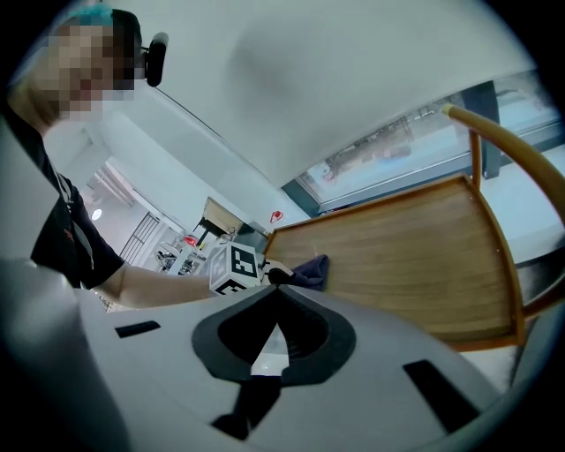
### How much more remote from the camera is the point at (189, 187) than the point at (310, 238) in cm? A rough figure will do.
About 21 centimeters.

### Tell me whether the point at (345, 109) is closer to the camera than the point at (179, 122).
Yes.

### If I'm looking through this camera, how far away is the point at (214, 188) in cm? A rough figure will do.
About 53 centimeters.

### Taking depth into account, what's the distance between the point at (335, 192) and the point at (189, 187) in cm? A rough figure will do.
About 88 centimeters.

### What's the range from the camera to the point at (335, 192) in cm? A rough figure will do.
About 84 centimeters.

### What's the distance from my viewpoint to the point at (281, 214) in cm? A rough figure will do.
About 63 centimeters.

